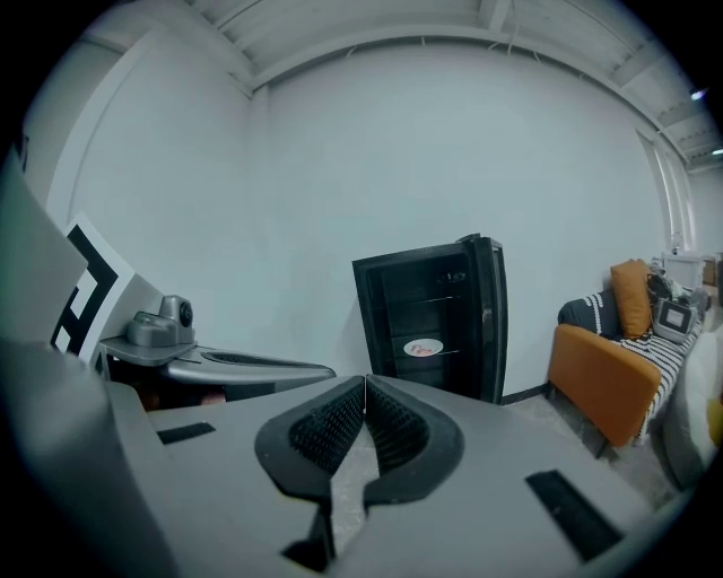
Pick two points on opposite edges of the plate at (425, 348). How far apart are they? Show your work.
Real size ≈ 16.0 cm
Edge pixels: (403, 348), (442, 348)
Size in the image = 442 - 403 = 39 px
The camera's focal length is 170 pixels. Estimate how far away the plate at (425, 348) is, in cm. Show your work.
Distance from the camera = focal length * real size / size in the image = 170 * 16.0 / 39 = 69.7 cm
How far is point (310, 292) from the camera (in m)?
0.96
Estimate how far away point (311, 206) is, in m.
0.89
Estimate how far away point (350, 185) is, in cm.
85.1
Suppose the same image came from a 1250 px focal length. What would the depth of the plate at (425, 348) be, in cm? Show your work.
Distance from the camera = focal length * real size / size in the image = 1250 * 16.0 / 39 = 512.8 cm
